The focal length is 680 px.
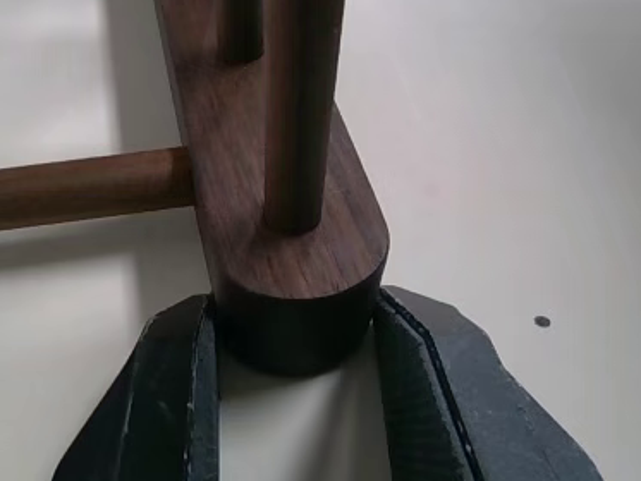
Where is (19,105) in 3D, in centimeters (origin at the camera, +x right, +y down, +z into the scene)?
(-6.6, -3.0, 14.3)

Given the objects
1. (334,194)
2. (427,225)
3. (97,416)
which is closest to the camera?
(97,416)

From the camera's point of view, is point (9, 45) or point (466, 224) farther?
point (9, 45)

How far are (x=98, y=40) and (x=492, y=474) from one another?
0.136 metres

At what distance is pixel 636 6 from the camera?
0.585 feet

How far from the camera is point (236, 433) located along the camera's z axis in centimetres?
10.0

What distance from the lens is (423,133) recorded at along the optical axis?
5.69 inches

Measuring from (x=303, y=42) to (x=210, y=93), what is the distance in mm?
40

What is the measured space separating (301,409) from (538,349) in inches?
1.57

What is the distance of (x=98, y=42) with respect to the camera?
0.159 metres

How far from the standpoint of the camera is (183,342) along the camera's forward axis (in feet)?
0.265

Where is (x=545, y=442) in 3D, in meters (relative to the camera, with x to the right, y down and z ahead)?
(0.021, 0.019, 0.067)

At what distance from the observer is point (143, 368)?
0.075 m

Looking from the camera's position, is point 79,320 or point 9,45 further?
point 9,45

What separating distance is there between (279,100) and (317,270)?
2.2cm

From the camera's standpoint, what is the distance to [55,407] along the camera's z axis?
0.330 feet

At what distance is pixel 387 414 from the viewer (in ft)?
0.318

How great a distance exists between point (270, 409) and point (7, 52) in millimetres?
110

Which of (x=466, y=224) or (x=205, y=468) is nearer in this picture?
(x=205, y=468)

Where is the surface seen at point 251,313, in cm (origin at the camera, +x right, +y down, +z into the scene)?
(-0.9, 0.9, 8.6)

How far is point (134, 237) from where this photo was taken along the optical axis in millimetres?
121

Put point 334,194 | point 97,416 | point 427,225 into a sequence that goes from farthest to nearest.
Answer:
point 427,225 > point 334,194 > point 97,416

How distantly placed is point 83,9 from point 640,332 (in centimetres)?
14.2
